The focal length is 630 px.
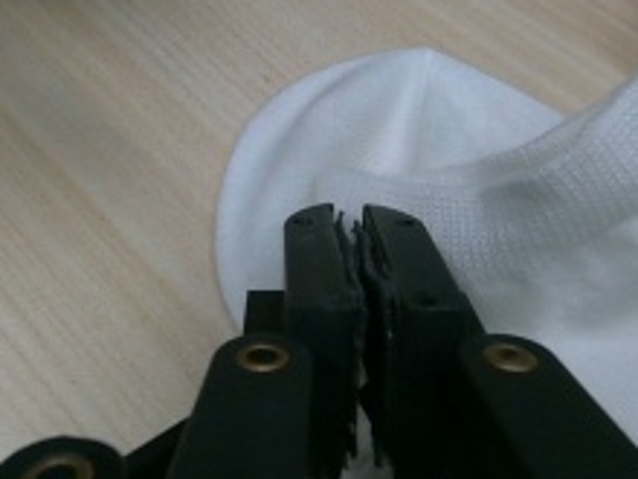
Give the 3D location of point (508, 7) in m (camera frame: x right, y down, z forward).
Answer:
(0.044, -0.054, 0.146)

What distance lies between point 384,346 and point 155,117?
0.260ft

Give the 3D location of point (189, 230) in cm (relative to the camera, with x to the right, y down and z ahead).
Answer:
(-2.5, -0.2, 12.0)

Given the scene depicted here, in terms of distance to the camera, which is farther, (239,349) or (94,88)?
(94,88)

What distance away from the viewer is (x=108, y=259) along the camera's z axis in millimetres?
117

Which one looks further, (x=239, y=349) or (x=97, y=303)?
(x=97, y=303)

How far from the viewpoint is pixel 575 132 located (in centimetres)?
9.8

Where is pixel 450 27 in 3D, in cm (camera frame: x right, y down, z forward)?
(3.0, -4.8, 14.3)

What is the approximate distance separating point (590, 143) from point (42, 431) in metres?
0.099

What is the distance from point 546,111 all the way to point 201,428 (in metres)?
0.103

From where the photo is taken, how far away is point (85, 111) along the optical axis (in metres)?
0.130

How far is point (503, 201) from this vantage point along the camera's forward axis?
101mm

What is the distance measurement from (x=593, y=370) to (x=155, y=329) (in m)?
0.071

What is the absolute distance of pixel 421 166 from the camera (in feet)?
0.354

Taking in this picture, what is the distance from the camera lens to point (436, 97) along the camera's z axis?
0.415 feet

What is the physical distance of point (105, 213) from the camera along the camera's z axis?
12.1 cm

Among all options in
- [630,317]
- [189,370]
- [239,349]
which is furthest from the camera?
[189,370]

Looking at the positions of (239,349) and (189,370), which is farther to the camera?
(189,370)

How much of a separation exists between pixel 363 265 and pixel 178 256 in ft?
0.147

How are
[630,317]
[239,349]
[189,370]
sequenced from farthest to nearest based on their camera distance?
[189,370] > [630,317] > [239,349]

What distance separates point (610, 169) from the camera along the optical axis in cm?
9.5

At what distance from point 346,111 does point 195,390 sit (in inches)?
2.42

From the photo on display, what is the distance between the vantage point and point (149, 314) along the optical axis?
11.4cm
